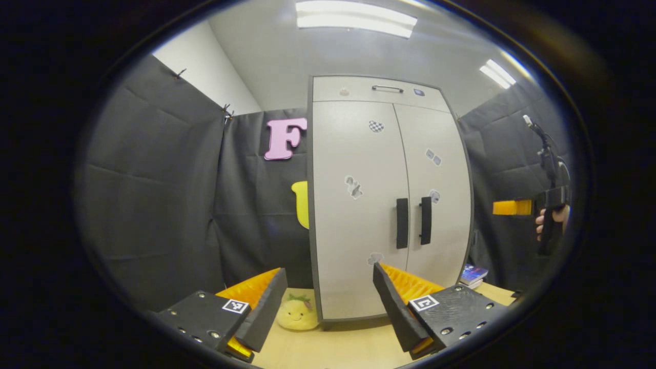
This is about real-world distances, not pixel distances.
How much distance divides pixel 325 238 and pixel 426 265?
344mm

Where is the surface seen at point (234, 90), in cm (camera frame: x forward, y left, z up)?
(146.6, 114.0, 134.3)

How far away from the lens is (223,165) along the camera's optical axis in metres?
0.856

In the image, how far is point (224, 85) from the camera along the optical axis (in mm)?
1213

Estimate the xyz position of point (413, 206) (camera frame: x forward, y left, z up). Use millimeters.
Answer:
(410, -245, -66)

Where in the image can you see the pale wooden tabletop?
(338, 348)

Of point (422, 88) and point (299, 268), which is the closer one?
point (422, 88)

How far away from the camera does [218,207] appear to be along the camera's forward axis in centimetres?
81.1

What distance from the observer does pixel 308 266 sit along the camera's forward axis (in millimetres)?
849

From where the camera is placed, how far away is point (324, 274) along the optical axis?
393 millimetres

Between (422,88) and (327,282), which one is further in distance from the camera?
(422,88)

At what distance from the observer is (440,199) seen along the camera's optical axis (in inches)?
16.30

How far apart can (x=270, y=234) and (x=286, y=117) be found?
89.5cm

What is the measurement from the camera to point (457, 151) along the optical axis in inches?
17.09

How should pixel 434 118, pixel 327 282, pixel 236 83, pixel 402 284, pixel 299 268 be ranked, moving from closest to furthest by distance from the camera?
1. pixel 402 284
2. pixel 327 282
3. pixel 434 118
4. pixel 299 268
5. pixel 236 83

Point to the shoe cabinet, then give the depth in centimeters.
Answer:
[389,195], 41.9 centimeters

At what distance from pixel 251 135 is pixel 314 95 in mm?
666

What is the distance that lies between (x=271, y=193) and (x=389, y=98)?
77.5 centimetres

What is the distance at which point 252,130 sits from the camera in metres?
0.955
